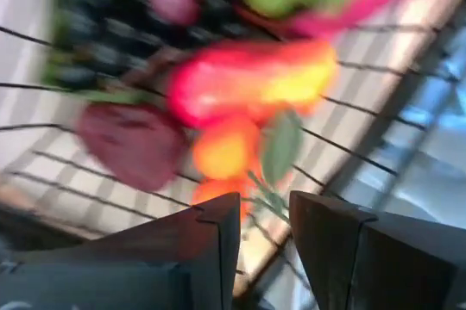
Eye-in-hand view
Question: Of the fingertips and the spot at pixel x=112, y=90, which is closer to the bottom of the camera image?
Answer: The fingertips

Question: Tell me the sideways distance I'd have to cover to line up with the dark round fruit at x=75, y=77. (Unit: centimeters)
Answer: 10.1 cm left

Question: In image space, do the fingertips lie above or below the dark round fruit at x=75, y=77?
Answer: Below

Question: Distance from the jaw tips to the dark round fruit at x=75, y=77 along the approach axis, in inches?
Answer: Approx. 2.6 in

